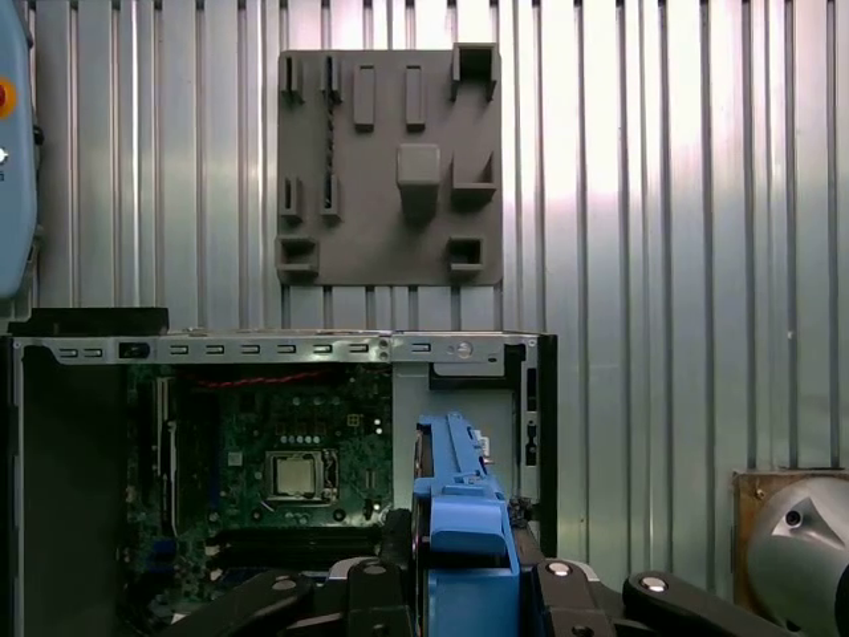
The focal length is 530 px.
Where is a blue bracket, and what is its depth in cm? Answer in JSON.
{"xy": [458, 519], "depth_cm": 12.0}
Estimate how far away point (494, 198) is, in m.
0.485
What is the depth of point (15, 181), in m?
0.448
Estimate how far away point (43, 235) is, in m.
0.479
